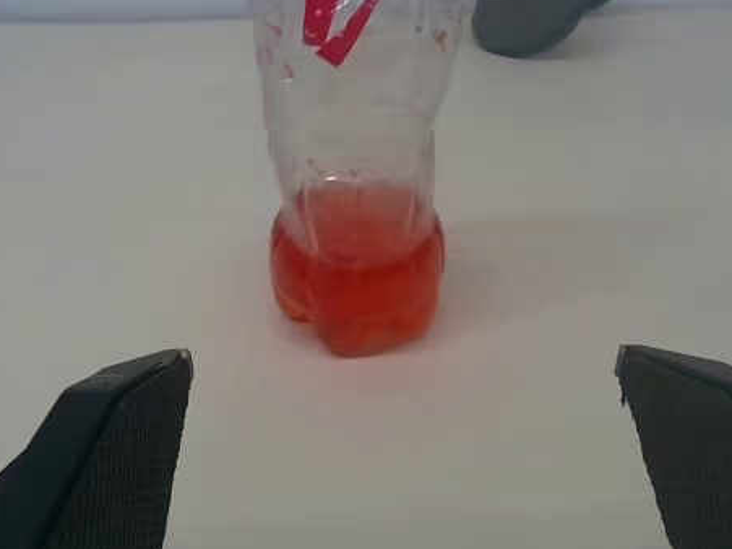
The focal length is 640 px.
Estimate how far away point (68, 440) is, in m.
0.067
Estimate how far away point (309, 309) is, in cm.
21.7
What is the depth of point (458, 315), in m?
0.230
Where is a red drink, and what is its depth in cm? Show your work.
Location: (359, 270)
Edges: (271, 270), (442, 270)
Apparent span = 442 − 271 = 171 px
Real span ≈ 5.9 cm
Depth = focal length × real span / apparent span = 640 × 5.9 / 171 = 22.1 cm
